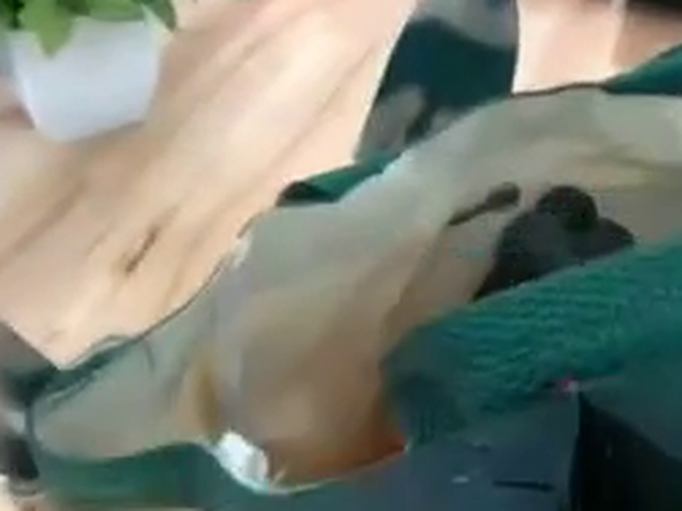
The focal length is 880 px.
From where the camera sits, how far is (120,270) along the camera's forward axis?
39.4 centimetres

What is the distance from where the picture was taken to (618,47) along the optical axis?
1.794 ft

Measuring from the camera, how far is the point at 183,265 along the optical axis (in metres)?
0.395

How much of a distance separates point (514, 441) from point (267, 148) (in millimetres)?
389

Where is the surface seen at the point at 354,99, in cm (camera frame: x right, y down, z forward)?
(0.9, -8.6, 49.7)

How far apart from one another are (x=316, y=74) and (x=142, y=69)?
0.345 feet

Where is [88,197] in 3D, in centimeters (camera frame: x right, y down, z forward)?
(-11.3, -2.6, 43.1)

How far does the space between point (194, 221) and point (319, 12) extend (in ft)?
0.706

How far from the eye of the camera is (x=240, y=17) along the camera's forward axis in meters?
0.564

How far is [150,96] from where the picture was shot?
0.467 meters

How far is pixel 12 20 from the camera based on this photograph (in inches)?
15.44

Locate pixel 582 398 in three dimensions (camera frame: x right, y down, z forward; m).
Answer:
(0.028, 0.017, 0.099)

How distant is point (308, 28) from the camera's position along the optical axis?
555mm

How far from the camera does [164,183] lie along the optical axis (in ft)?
1.439

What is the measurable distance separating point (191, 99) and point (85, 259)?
0.131 meters

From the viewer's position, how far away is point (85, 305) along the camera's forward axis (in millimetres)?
379
